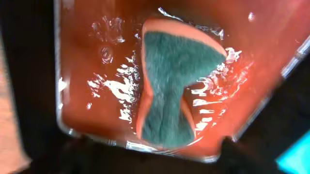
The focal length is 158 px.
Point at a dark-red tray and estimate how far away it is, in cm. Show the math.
Location: (92, 57)
Edge pixels: (56, 81), (278, 81)
Size in pixels = 278 − 56 = 222 px
True size ≈ 18.3 cm
Depth = focal length × true size ÷ size in pixels = 158 × 18.3 ÷ 222 = 13.0 cm
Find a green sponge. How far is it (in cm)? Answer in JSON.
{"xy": [176, 91], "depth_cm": 10.6}
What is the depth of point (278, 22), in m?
0.106
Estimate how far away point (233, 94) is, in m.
0.135
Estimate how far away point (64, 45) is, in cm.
11.6
